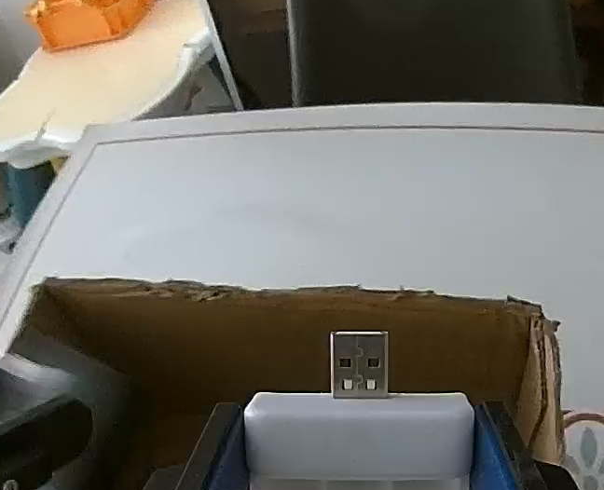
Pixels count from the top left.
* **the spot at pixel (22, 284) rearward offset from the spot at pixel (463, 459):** 38.9 cm
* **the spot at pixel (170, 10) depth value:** 137.8 cm
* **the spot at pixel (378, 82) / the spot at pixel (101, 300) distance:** 62.3 cm
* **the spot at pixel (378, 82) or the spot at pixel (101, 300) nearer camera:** the spot at pixel (101, 300)
